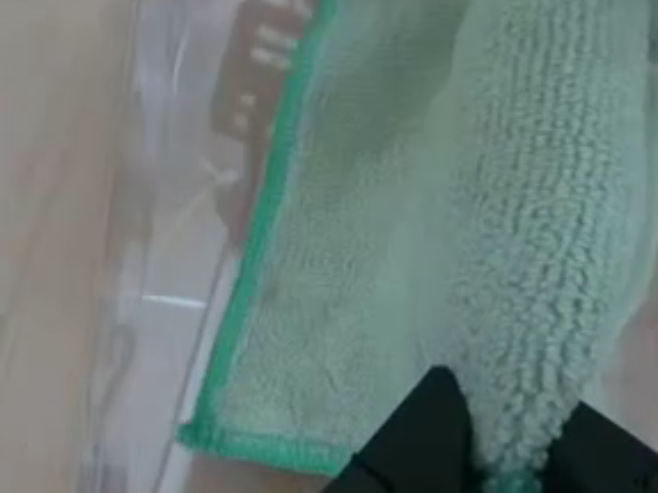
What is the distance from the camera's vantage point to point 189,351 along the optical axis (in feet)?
0.60

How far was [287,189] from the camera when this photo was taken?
193 millimetres

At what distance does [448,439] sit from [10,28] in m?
0.17

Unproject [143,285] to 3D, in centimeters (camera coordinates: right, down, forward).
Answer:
(-4.4, 1.0, 18.6)

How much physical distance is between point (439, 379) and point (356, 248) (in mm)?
88

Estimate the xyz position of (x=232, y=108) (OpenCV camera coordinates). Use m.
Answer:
(-0.024, -0.036, 0.200)

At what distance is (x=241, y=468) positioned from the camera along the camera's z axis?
176mm

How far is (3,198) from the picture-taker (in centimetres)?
19.1

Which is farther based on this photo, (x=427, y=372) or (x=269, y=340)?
(x=269, y=340)

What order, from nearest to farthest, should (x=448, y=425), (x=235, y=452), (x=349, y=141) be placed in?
(x=448, y=425) < (x=235, y=452) < (x=349, y=141)

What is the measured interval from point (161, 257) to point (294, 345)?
0.130 ft

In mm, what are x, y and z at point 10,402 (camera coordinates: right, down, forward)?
(-72, 36, 177)

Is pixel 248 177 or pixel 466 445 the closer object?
pixel 466 445

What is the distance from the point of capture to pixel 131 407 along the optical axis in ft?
0.58

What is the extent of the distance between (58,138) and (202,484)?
0.09 meters

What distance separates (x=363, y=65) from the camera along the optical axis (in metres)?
0.20

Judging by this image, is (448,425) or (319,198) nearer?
(448,425)

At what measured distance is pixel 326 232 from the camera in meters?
0.19

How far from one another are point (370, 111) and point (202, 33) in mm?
50

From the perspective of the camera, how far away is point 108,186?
193mm

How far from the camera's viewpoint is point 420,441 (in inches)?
3.06

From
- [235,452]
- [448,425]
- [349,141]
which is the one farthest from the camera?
[349,141]

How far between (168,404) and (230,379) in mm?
15
